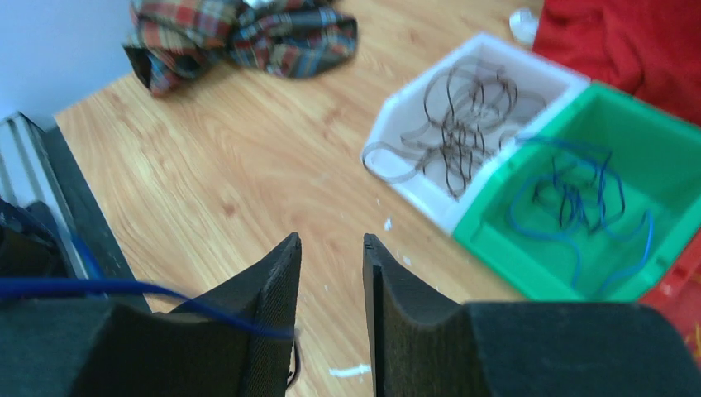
Q: Starting from the centre of the picture, which direction leads away from the white plastic bin at (541,78), right or left?
A: left
Q: With 12 o'clock as straight ahead, which is closer to the direction of the white plastic bin at (541,78) for a viewer in front of the camera looking back at it: 9 o'clock or 3 o'clock?
A: 9 o'clock
Q: Which side of the green plastic bin at (653,142) do I nudge, left or right, so it ends up farther from the middle of the image?
A: left
